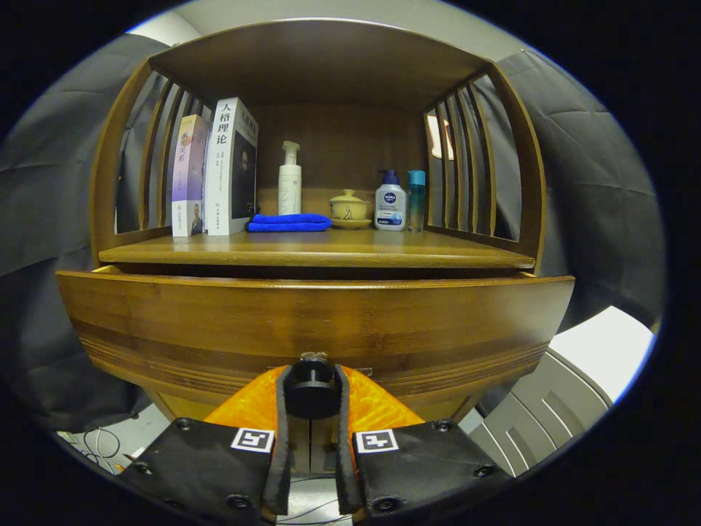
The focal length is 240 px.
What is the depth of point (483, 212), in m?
0.31
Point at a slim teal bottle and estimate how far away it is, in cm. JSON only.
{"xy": [416, 174], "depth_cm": 39.9}
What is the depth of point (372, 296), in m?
0.15
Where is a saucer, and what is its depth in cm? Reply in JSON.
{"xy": [345, 223], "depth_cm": 42.7}
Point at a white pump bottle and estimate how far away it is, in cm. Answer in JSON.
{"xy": [289, 170], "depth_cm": 41.2}
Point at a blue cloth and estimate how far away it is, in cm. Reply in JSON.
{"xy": [296, 221], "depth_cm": 38.3}
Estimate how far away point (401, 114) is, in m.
0.45
